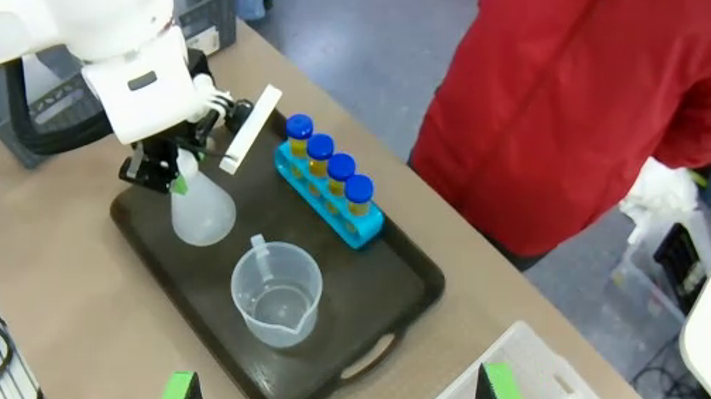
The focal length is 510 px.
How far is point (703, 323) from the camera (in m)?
0.65
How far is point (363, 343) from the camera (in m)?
0.62
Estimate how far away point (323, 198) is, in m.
0.66
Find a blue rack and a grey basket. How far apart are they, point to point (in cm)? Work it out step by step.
Blue rack: pixel (357, 230), depth ≈ 63.1 cm
Grey basket: pixel (64, 112), depth ≈ 68.1 cm
Difference in the image plane ≈ 46.8 cm
Depth difference = 68.1 − 63.1 = 5.0 cm
Straight-line distance = √(difference in the image plane² + depth difference²) = √(46.8² + 5.0²) = 47.1 cm
